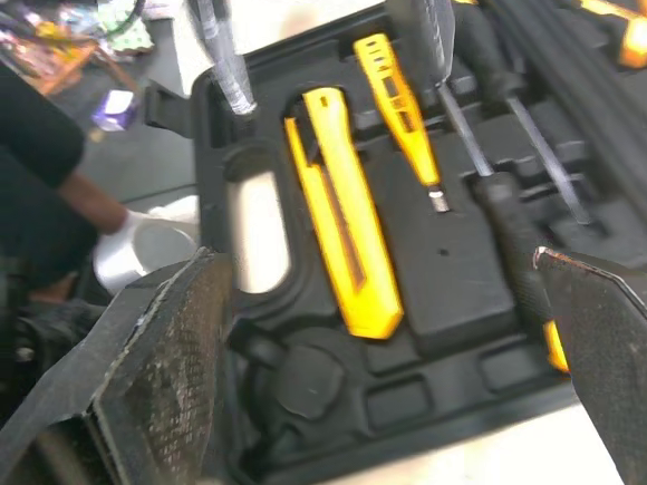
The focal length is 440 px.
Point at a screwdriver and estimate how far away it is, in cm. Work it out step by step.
Location: (397, 105)
Edge pixels: (390, 131), (421, 117)
Apparent size = sqrt((421 - 390)^2 + (131 - 117)^2) = 34 px
Physical size ≈ 1.7 cm
Distance from the camera = focal length * physical size / apparent size = 440 * 1.7 / 34 = 22.0 cm
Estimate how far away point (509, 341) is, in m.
0.167
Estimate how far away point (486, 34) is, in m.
0.235
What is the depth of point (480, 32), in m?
0.236
